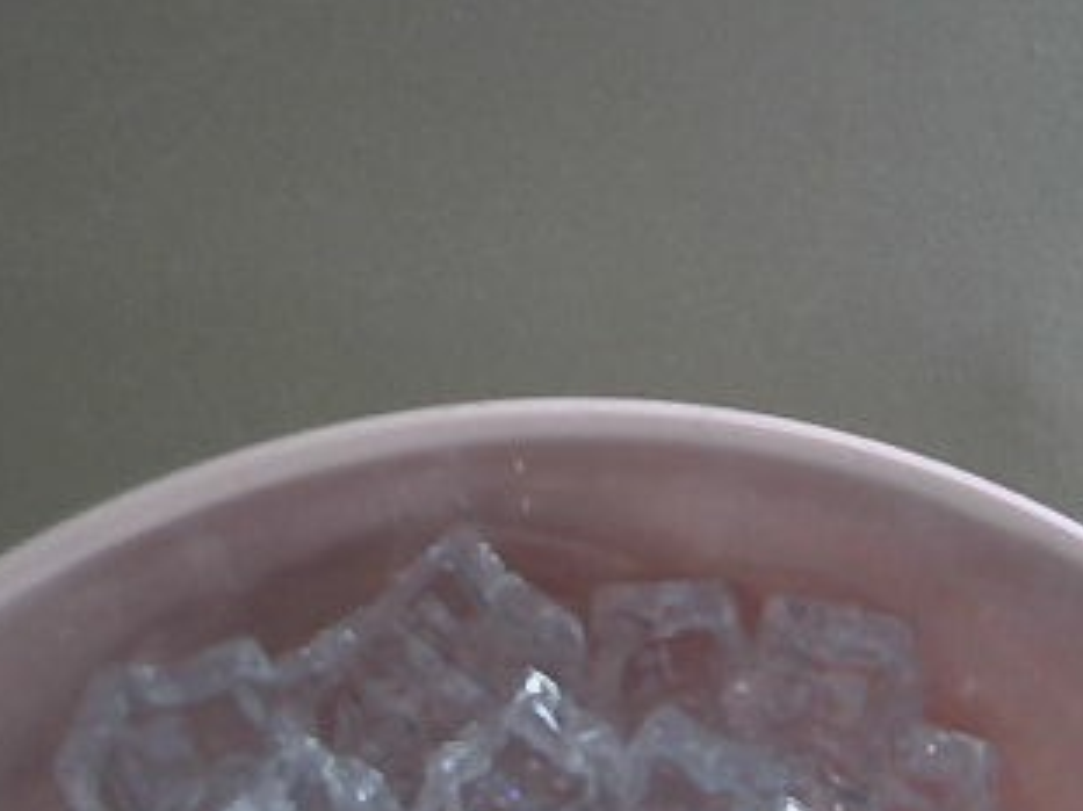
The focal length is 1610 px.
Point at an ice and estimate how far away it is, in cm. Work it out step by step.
Position in the image: (666, 635)
Opposite edges: (593, 656), (743, 656)
Span in pixels = 743 - 593 = 150 px
Real span ≈ 1.9 cm
Depth = focal length · real span / span in pixels = 1610 · 1.9 / 150 = 20.4 cm
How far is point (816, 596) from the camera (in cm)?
19.7
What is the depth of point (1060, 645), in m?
0.173
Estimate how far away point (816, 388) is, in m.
0.249
